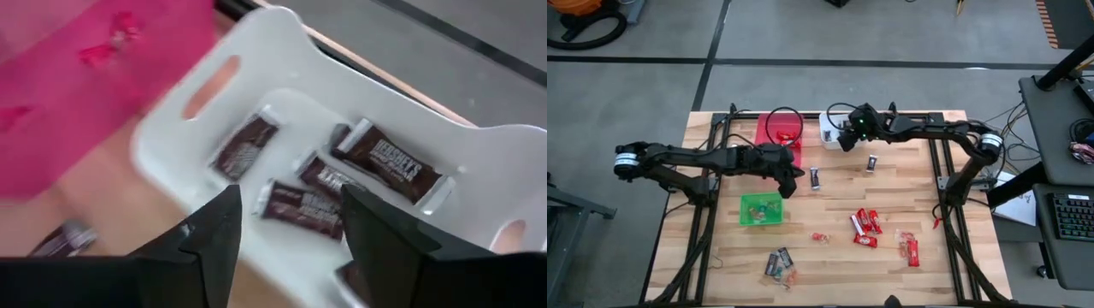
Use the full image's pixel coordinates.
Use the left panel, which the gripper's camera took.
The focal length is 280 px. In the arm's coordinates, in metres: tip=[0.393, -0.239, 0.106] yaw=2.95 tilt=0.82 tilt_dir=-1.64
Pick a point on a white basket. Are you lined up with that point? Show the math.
White basket: at (255, 51)
Where the gripper would land if it went straight down: (305, 239)
Error right in the image ≈ -0.028 m
Error up in the image ≈ 0.121 m
Image right, in the arm's axes = (cos(yaw), sin(yaw)) = (cos(2.95), sin(2.95)) = (-0.982, 0.190)
Image up, in the arm's axes = (-sin(yaw), cos(yaw)) = (-0.190, -0.982)
Move = error right · image right + error up · image up = -0.028 · (-0.982, 0.190) + 0.121 · (-0.190, -0.982) = (0.005, -0.124) m
Target = tip + move = (0.393, -0.239) + (0.005, -0.124) = (0.398, -0.363) m
Length of the move = √(0.005² + (-0.124)²) = 0.124 m
Lined up (within 0.02 m)? 0.124 ≥ 0.02, so no
